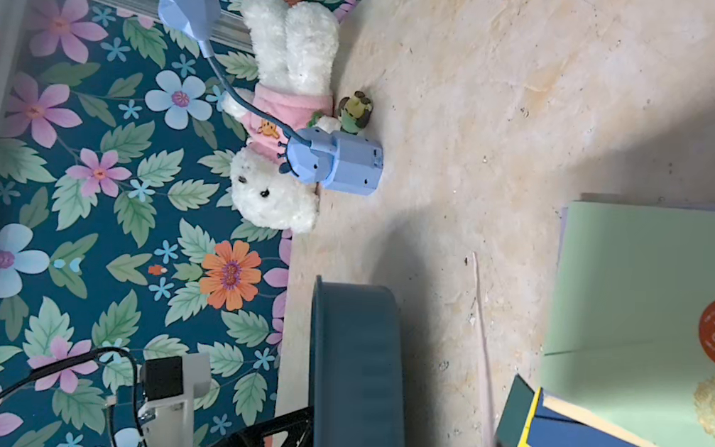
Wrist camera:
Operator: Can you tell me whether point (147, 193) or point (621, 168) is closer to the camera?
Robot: Closer: point (621, 168)
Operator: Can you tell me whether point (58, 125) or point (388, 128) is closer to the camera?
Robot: Closer: point (388, 128)
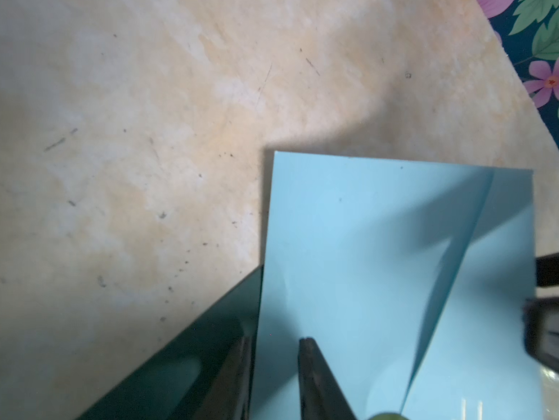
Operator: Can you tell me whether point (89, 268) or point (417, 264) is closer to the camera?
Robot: Closer: point (89, 268)
